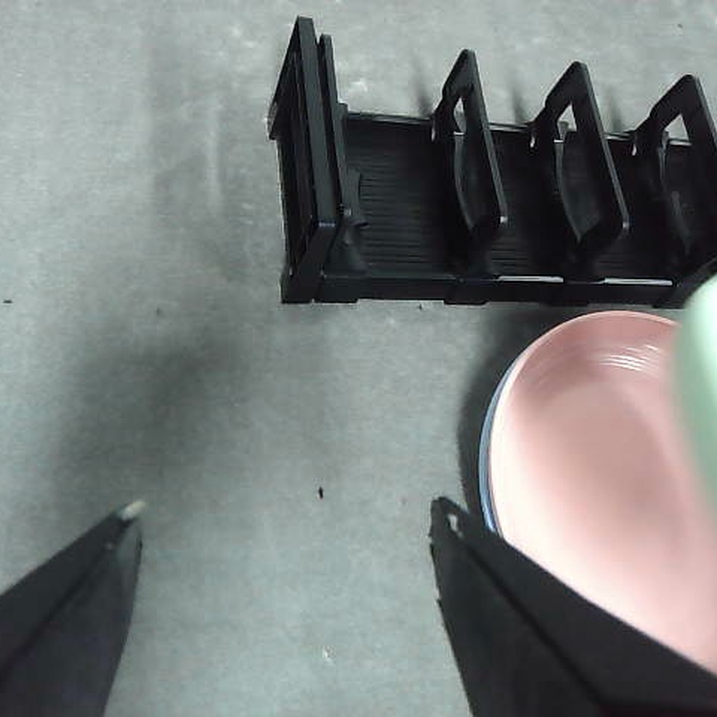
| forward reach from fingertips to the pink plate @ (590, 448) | 8.8 in |
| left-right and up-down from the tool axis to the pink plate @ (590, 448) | 6.4 in to the right and 4.1 in down |
